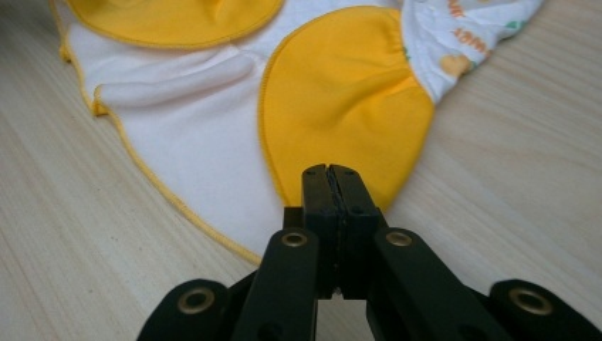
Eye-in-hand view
In terms of distance from the camera, by what margin does the spot at pixel (23, 144) exceed the spot at pixel (535, 159)?
=> about 0.033 meters
What is the true 3D distance from the spot at pixel (447, 41) to the spot at pixel (418, 297)?
=> about 0.144 meters
If I'm looking through this camera, how far away is the spot at pixel (369, 73)?
=> about 0.148 meters
Of the spot at pixel (447, 41) and the spot at pixel (418, 297), which has the smaller depth?
=> the spot at pixel (418, 297)
If I drew a straight line from the spot at pixel (489, 165) to the spot at pixel (181, 246), how long would it be?
=> about 0.133 meters
Does the gap between the lens and the spot at pixel (181, 246) exceed 0.2 meters?
=> no
Find the distance between the spot at pixel (489, 165) and the camera.
=> about 0.129 meters
